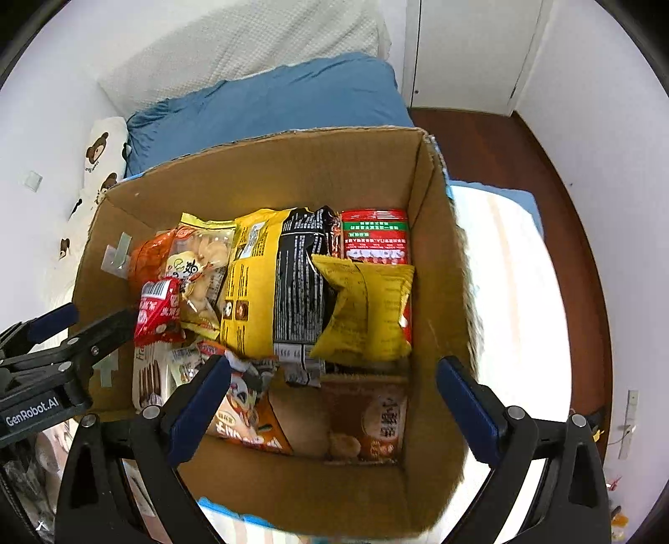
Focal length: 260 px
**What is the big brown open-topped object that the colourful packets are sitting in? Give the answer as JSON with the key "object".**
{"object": "cardboard box"}

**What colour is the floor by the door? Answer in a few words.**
Dark reddish brown

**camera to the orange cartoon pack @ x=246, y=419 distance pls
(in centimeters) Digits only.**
17.7

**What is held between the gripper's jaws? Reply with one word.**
Nothing

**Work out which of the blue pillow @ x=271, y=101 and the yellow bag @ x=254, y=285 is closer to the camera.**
yellow bag

